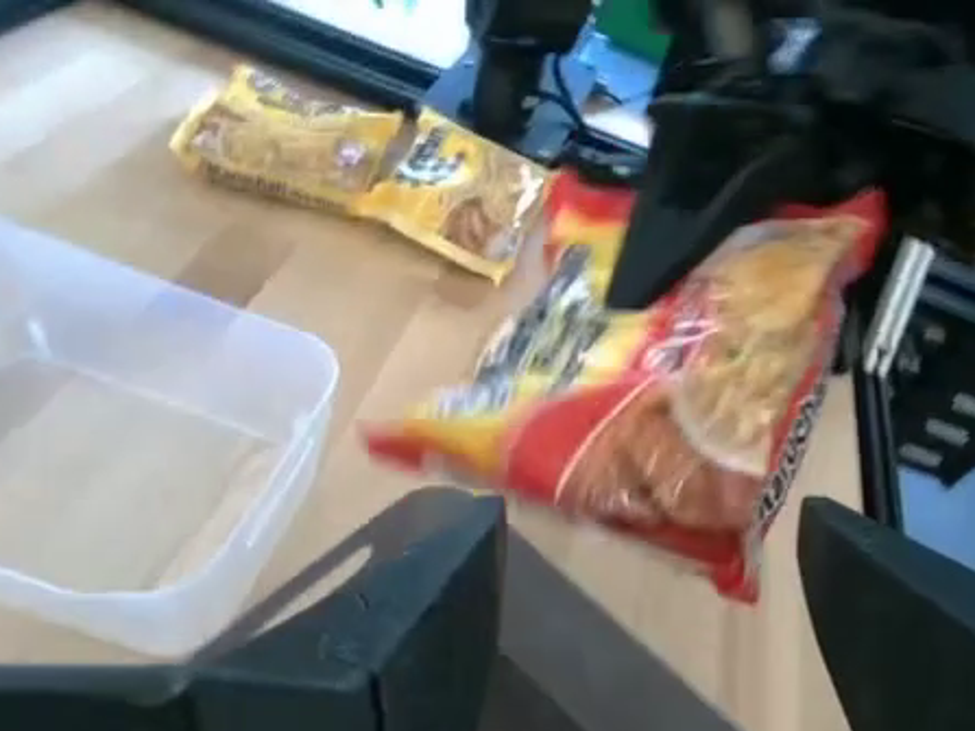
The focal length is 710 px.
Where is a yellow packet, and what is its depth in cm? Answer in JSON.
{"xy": [280, 145], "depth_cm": 49.0}
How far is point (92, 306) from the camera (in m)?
0.346
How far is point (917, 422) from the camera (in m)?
0.734
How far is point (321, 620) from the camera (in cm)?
6.6
